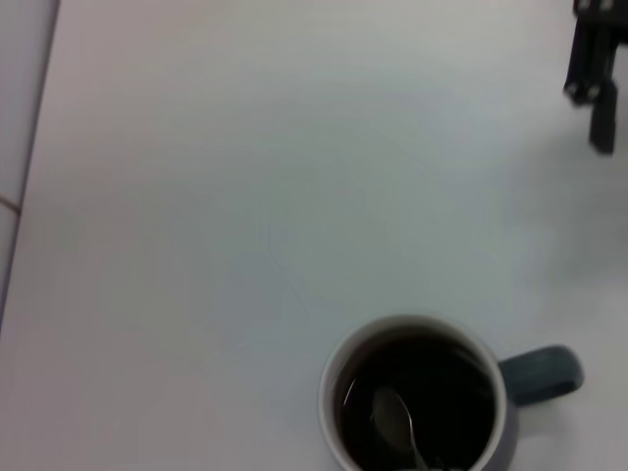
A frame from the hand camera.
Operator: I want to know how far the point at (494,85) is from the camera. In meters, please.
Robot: 0.402
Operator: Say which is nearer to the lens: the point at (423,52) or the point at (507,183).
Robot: point at (507,183)
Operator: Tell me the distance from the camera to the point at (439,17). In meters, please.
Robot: 0.437
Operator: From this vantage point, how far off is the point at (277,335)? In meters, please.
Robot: 0.375
